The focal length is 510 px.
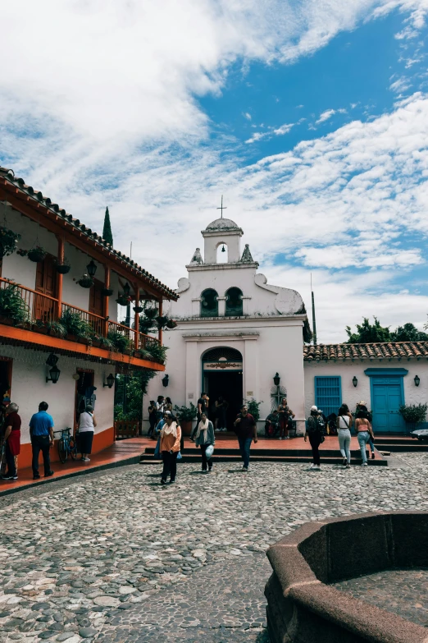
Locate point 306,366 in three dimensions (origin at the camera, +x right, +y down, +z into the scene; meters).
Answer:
(3.91, 1.91, 21.53)

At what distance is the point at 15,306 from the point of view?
9.45 metres

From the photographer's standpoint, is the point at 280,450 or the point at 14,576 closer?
the point at 14,576

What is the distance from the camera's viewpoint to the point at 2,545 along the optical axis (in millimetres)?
6094

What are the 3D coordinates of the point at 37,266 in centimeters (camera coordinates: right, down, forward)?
(-441, -137, 1266)

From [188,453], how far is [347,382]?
29.7 feet

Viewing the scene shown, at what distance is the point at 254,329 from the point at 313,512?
512 inches

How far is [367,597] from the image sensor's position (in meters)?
4.07

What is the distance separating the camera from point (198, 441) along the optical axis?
39.3 feet

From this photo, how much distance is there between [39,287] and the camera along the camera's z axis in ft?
41.6

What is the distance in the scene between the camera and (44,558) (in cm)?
561

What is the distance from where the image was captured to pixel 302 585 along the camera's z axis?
113 inches

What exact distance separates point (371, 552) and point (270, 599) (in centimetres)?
150

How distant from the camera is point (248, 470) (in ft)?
40.3

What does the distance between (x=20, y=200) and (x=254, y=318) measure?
1212 centimetres

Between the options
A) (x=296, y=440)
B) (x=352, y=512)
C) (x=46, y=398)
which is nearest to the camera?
(x=352, y=512)

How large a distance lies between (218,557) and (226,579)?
2.36 ft

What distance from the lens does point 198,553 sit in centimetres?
575

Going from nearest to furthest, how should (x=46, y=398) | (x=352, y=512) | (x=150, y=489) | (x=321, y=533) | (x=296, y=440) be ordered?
1. (x=321, y=533)
2. (x=352, y=512)
3. (x=150, y=489)
4. (x=46, y=398)
5. (x=296, y=440)

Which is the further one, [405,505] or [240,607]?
[405,505]

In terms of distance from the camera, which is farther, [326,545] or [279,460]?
[279,460]

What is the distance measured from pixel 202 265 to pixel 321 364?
650 cm

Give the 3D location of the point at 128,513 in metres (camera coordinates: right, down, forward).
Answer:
(-1.31, 2.93, 7.75)
